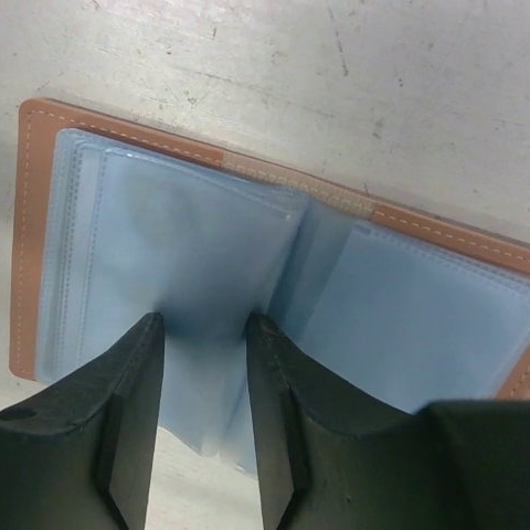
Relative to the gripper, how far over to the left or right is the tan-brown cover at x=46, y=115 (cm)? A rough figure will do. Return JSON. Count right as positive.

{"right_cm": -5}

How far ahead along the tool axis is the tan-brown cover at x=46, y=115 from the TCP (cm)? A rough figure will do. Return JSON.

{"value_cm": 4}

